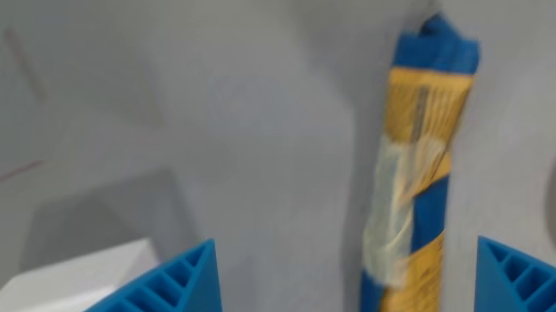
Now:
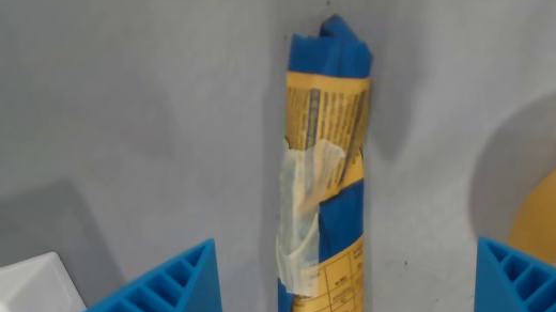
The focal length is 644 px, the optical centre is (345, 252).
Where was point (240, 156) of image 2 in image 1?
[329, 150]
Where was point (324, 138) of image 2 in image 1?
[428, 133]
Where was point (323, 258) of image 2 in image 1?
[413, 249]
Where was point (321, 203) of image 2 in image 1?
[414, 196]
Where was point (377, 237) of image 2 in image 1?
[455, 232]
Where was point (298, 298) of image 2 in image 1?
[389, 289]
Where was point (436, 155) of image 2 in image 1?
[519, 153]
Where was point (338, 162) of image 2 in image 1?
[435, 157]
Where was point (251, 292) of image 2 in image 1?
[329, 283]
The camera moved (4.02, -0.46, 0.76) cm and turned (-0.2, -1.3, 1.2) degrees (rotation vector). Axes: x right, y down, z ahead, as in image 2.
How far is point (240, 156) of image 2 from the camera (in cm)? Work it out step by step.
Same point in image 1: (329, 150)
Lens distortion: small
Without the rotation = (329, 150) rotated by (0.2, 1.3, -1.2) degrees = (341, 148)
Parallax in x = 341 − 240 = 101 px
Pixels from centre = 341 − 345 = -4 px
Depth = (focal length × move right − pixels from centre × move ahead) ÷ parallax = (644 × 4.02 − (-4) × 0.76) ÷ 101 = (2588.88 − (-3.04)) ÷ 101 = 2591.92 ÷ 101 = 25.7 cm
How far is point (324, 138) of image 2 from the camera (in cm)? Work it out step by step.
Same point in image 1: (428, 133)
Lens distortion: small
Without the rotation = (428, 133) rotated by (0.2, 1.3, -1.2) degrees = (440, 128)
Parallax in x = 440 − 324 = 116 px
Pixels from centre = 440 − 345 = 95 px
Depth = (focal length × move right − pixels from centre × move ahead) ÷ parallax = (644 × 4.02 − 95 × 0.76) ÷ 116 = (2588.88 − 72.2) ÷ 116 = 2516.68 ÷ 116 = 21.7 cm
